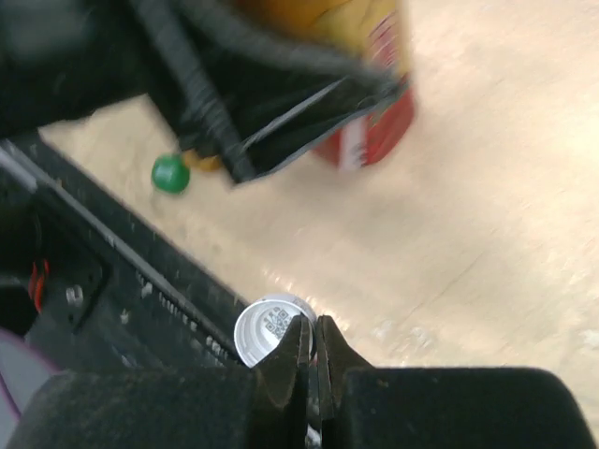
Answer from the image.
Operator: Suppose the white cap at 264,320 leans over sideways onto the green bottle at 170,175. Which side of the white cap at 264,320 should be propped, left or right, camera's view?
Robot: left
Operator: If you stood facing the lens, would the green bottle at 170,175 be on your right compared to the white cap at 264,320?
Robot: yes
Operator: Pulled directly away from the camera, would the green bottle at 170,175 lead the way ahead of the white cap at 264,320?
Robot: yes
